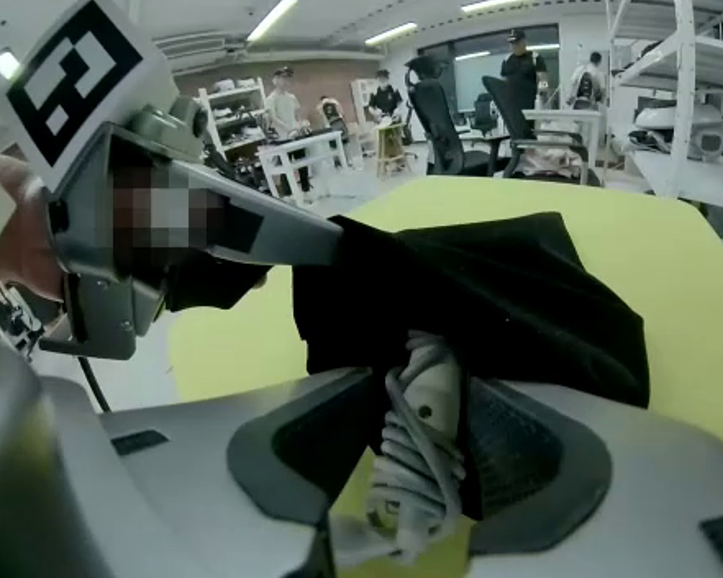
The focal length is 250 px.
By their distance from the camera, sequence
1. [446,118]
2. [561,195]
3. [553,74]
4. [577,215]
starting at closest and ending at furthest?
[577,215] < [561,195] < [446,118] < [553,74]

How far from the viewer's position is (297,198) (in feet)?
8.094

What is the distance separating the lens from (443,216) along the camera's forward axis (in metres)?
0.379

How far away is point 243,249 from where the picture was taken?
0.114 metres

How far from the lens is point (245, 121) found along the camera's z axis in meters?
3.471

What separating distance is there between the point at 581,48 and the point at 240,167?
248.79 inches

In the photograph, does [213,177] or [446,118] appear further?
[446,118]

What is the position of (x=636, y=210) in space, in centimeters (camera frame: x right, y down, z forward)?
(41.8, -10.8, 22.3)

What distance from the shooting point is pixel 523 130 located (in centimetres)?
97.0

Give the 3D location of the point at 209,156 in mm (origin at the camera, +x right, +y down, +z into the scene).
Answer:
(-2192, -1715, 3009)

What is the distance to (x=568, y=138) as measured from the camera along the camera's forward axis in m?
0.957

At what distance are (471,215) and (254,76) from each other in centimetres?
507.6

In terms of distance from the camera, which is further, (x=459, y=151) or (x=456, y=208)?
(x=459, y=151)

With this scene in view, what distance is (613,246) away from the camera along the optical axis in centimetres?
20.1

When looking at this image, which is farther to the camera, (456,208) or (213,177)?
(456,208)

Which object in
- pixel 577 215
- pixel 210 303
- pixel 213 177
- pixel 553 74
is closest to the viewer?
pixel 213 177

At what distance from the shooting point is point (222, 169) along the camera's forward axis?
10.060 feet

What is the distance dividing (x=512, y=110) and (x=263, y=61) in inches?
185.27

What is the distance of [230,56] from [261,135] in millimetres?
1456

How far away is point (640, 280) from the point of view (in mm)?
156

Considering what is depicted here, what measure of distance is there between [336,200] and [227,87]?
8.814 feet

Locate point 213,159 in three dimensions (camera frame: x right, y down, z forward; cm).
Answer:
(-207.0, -163.8, 296.9)

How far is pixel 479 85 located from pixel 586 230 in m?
5.717
